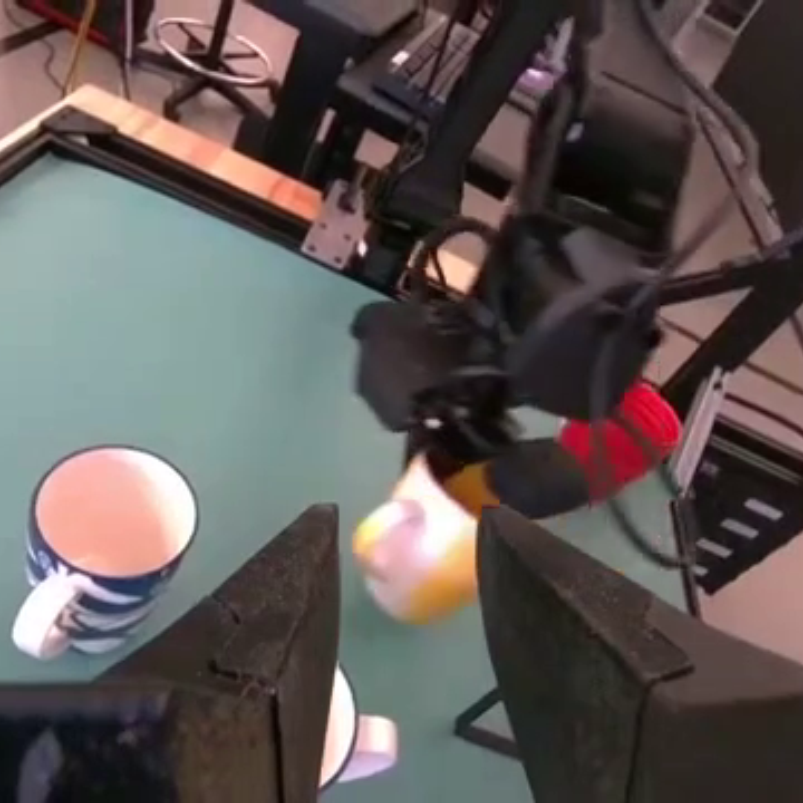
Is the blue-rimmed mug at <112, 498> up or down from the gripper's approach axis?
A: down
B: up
A
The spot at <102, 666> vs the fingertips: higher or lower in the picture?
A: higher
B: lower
B
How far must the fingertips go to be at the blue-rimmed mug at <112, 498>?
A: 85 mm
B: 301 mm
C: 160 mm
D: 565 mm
B
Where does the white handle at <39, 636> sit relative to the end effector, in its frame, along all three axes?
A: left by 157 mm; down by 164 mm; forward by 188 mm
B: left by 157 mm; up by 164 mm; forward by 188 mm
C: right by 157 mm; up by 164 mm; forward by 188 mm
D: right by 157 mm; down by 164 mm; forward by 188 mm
A
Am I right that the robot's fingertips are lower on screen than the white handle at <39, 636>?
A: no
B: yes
A
